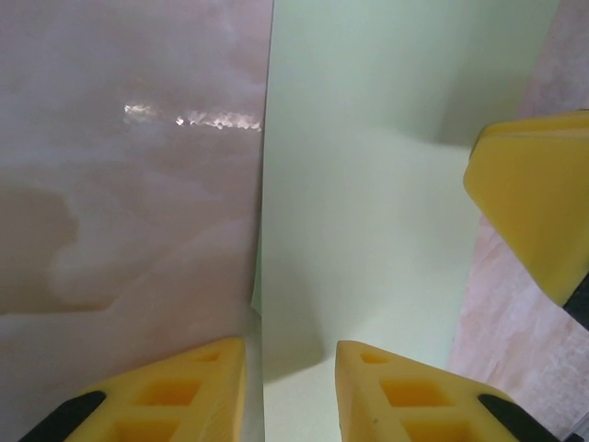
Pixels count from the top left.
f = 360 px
range the paper at (368, 212) to point (15, 343) (millimetres): 86
range point (264, 89) to point (374, 322) (millimetres): 85
range point (537, 56) to point (531, 325) (millimetres): 158
range point (79, 251) to point (371, 429) (millimetres): 60
